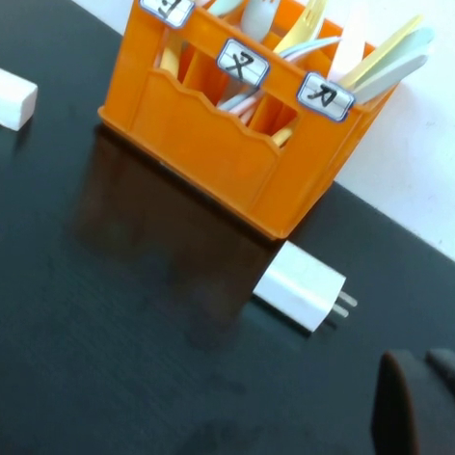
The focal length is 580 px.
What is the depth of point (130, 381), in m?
0.332
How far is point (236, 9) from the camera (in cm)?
46.2
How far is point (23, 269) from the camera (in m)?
0.358
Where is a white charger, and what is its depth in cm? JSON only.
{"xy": [302, 285], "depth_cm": 40.4}
